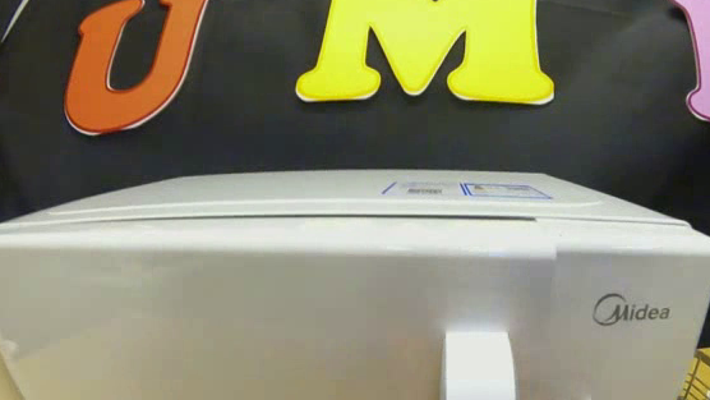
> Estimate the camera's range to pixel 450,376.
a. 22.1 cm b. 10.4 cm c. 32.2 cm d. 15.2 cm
b. 10.4 cm
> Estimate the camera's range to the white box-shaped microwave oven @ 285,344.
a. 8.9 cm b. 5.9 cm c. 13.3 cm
c. 13.3 cm
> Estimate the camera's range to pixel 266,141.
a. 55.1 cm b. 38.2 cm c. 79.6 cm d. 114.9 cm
a. 55.1 cm
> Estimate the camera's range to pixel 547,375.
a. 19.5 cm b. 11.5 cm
b. 11.5 cm
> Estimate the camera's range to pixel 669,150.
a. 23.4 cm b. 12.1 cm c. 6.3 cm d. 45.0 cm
d. 45.0 cm
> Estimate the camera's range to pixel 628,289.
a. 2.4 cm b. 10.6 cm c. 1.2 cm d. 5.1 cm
b. 10.6 cm
